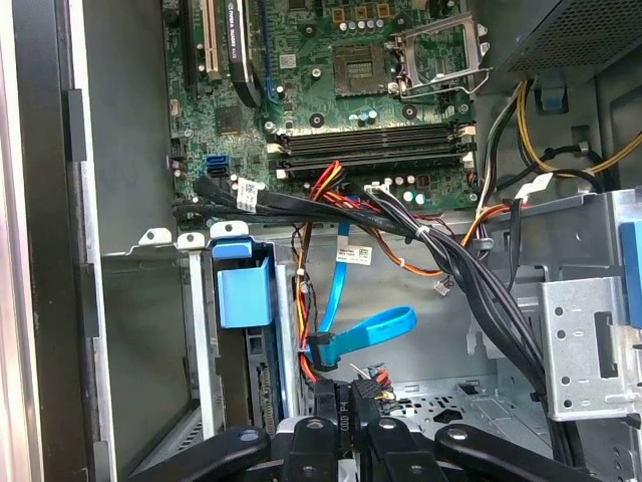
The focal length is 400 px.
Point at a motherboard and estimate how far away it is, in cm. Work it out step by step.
Location: (341, 90)
Endpoints: (170, 106), (471, 106)
Apparent span = 471 - 170 = 301 px
Real span ≈ 24.3 cm
Depth = focal length · real span / apparent span = 400 · 24.3 / 301 = 32.3 cm
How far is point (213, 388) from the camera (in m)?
0.183
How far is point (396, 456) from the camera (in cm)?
9.4
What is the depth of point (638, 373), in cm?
17.0
